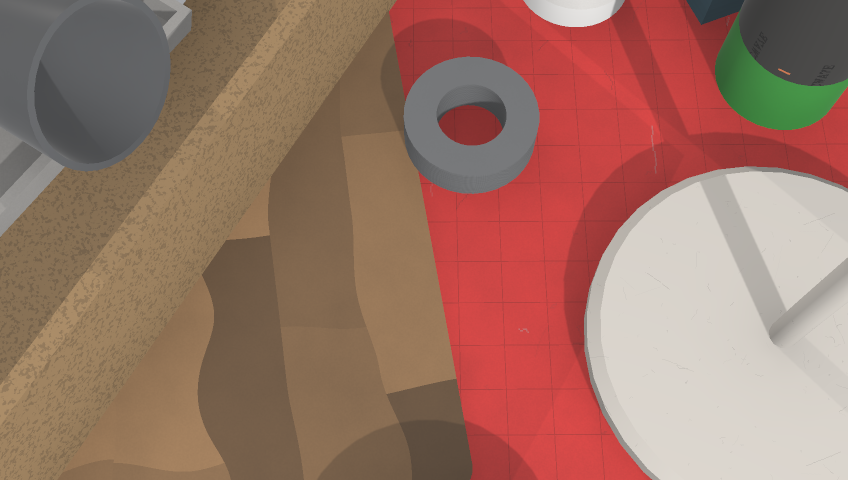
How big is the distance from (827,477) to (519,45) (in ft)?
0.794

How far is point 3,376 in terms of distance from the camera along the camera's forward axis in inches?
16.56

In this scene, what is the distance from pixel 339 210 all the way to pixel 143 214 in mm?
105

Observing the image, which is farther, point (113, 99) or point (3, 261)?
point (3, 261)

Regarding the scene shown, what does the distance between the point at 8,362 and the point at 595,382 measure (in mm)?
250

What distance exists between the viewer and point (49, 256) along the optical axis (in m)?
0.442

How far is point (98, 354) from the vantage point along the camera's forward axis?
0.384 m

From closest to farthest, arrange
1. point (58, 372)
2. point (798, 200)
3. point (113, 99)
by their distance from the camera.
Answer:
point (58, 372)
point (113, 99)
point (798, 200)

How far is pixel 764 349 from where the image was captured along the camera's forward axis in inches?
16.17

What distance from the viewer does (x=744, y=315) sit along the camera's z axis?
416mm

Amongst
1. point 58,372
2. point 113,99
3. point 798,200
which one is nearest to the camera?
point 58,372

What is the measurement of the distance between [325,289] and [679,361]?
0.155 metres

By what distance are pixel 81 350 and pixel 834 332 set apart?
0.997ft

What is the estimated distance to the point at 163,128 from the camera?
467 millimetres

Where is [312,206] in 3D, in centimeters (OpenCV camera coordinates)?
(-5.1, -1.5, 45.3)

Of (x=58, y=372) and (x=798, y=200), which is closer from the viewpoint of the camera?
(x=58, y=372)

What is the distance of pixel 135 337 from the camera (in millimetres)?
407

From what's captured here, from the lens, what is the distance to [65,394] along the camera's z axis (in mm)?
374

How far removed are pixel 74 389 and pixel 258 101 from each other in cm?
13.5

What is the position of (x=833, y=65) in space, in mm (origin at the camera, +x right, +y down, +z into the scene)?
(174, -74, 418)

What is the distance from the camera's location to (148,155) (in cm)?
46.1

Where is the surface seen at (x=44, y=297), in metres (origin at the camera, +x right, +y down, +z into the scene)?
(-0.167, 0.025, 0.434)
